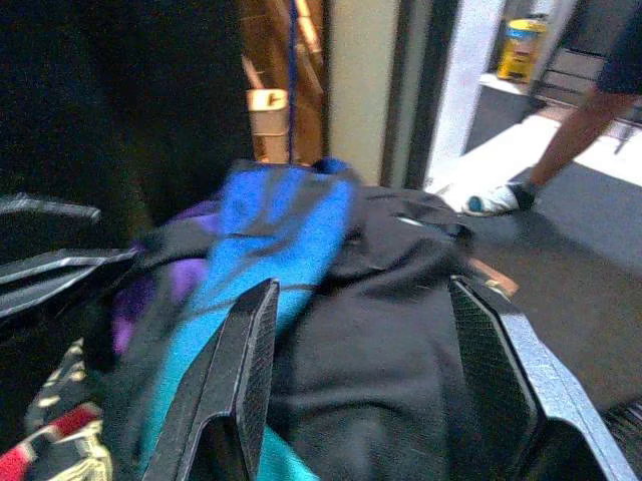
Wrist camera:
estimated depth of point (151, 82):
33 cm
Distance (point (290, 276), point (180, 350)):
5 cm
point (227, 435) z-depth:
7 cm
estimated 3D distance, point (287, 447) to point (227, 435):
6 cm
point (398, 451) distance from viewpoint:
12 cm
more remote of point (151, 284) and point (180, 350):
point (151, 284)
